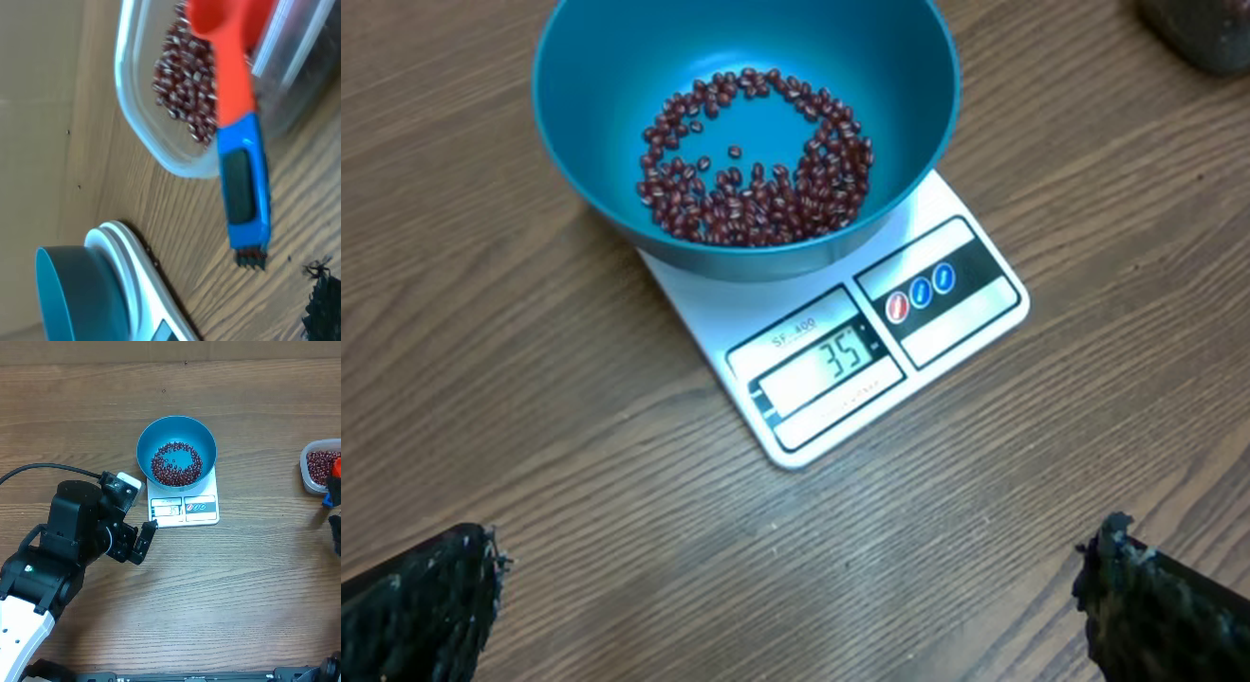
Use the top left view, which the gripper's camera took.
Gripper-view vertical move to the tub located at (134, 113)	up
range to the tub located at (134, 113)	20 centimeters
